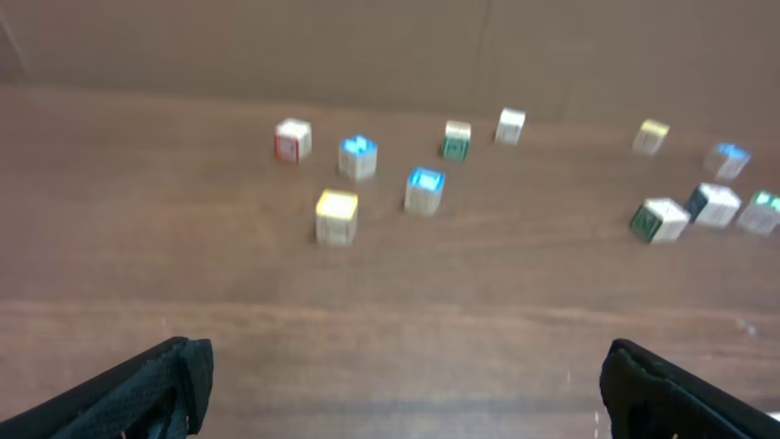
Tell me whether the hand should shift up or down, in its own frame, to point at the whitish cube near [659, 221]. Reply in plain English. To aim directly at the whitish cube near [659, 221], the end effector must shift, in its own frame, down.
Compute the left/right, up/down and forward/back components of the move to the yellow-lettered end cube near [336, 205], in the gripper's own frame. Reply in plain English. It's 4.4 cm to the left, 6.1 cm down and 22.8 cm forward.
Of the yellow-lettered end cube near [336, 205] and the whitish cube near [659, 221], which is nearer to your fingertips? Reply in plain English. My pick is the yellow-lettered end cube.
